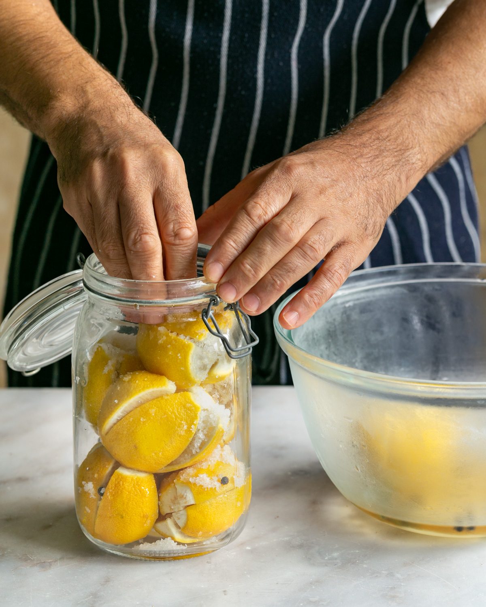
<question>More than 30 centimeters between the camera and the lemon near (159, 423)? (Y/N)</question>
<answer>Y.</answer>
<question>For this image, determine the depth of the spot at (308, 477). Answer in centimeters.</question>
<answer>74 centimeters.</answer>
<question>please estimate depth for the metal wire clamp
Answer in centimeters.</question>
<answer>64 centimeters.</answer>
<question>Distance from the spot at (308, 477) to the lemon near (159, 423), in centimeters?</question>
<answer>17 centimeters.</answer>
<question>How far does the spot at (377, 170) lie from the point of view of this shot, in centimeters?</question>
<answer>71 centimeters.</answer>
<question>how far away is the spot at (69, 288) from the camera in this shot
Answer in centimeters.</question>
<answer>67 centimeters.</answer>
